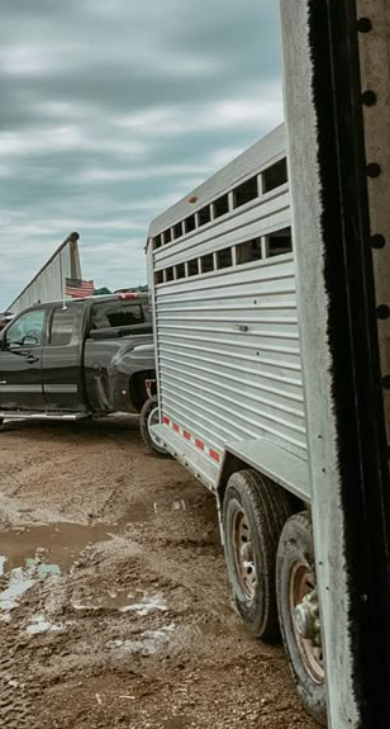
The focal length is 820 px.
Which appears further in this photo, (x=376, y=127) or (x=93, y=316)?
(x=93, y=316)

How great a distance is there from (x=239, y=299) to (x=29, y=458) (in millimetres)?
6504

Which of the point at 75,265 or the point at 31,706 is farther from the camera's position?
the point at 75,265

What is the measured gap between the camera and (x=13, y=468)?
34.1 feet

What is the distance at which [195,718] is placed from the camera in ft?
13.0

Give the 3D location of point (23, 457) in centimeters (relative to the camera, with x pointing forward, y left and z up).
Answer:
(1111, 233, -125)

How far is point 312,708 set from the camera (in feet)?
12.4

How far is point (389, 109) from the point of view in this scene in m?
1.70

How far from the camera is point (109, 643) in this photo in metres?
4.97

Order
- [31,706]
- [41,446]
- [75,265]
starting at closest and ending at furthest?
[31,706] → [41,446] → [75,265]

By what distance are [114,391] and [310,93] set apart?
30.8ft

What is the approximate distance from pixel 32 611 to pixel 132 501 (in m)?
2.85

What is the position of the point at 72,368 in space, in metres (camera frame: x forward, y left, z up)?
(11.77, 1.75, -0.05)

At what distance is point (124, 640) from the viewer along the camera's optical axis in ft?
16.4

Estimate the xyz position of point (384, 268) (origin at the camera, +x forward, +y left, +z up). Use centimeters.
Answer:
(171, -39, 20)

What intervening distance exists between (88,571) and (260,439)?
7.46 feet

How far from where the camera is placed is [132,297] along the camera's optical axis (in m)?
12.1

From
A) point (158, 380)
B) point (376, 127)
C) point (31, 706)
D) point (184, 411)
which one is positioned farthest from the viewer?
point (158, 380)

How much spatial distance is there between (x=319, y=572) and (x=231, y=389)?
370 centimetres

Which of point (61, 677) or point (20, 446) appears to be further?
point (20, 446)

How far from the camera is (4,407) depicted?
12.9 m

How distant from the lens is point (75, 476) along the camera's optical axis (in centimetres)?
973

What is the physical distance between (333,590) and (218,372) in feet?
13.8
